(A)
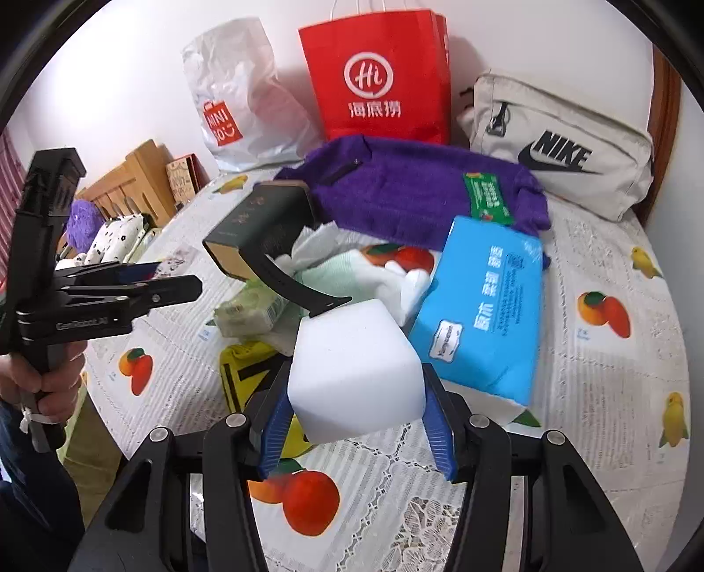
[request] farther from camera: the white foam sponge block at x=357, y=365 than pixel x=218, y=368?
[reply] no
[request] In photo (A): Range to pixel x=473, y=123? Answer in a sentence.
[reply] It's roughly 35.7 centimetres from the lens.
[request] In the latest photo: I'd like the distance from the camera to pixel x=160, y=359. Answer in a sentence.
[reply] I'd estimate 24.5 centimetres.
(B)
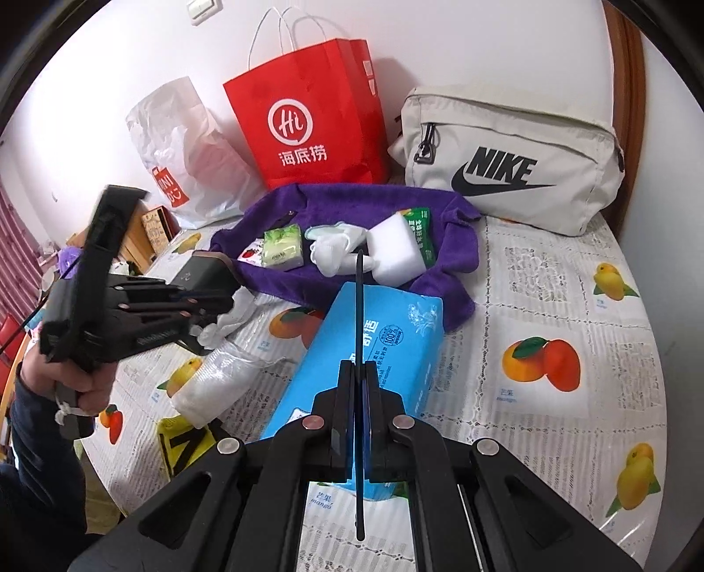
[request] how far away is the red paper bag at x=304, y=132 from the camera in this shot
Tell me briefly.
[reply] 36.6 centimetres from the camera.
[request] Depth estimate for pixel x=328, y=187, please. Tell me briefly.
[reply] Close to 42.3 centimetres.
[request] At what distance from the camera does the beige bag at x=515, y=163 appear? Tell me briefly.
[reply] Estimated at 27.1 centimetres.
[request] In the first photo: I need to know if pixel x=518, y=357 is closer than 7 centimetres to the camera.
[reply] no
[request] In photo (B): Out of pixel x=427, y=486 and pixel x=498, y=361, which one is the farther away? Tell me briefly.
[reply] Probably pixel x=498, y=361.
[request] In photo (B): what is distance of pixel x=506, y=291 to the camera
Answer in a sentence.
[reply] It's roughly 25.7 centimetres from the lens.
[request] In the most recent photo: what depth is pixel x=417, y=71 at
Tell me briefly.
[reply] 34.0 centimetres.
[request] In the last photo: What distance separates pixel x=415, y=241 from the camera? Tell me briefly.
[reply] Somewhere near 27.1 centimetres.
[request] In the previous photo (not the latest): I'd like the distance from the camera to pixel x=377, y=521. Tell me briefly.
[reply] Approximately 13.9 centimetres.
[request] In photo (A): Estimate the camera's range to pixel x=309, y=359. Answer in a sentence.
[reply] That's 11.2 centimetres.
